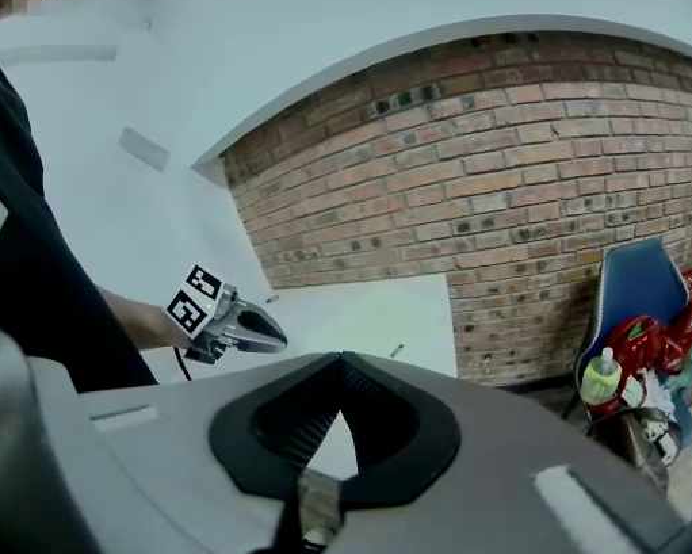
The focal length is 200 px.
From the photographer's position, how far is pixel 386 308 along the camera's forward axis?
59.8 centimetres

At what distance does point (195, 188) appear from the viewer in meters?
0.681

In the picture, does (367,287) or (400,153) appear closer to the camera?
(400,153)

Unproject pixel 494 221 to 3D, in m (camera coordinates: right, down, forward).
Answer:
(0.453, -0.159, 0.525)

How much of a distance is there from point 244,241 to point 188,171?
1.297 feet

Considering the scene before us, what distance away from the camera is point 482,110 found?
39.0cm

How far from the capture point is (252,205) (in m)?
0.800

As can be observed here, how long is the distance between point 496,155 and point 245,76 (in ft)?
2.518

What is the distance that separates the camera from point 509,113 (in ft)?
1.190

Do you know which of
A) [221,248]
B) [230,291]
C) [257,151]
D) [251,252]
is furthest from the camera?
[251,252]

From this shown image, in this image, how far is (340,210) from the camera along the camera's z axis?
682mm

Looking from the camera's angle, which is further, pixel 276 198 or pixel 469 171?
pixel 276 198

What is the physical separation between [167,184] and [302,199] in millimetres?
615

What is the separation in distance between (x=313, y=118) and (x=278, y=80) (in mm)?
178

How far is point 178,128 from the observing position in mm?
550

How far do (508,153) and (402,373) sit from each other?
665 millimetres

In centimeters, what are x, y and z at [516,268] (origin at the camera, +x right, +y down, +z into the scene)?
(56.5, -1.4, 56.4)

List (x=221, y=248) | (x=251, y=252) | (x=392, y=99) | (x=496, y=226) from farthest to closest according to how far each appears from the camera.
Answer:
1. (x=251, y=252)
2. (x=221, y=248)
3. (x=496, y=226)
4. (x=392, y=99)

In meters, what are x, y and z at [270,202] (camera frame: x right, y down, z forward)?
(-0.309, -0.299, 0.763)

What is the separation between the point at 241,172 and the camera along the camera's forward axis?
739 millimetres

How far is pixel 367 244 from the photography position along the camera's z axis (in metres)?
0.709

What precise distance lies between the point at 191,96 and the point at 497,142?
104.3 cm
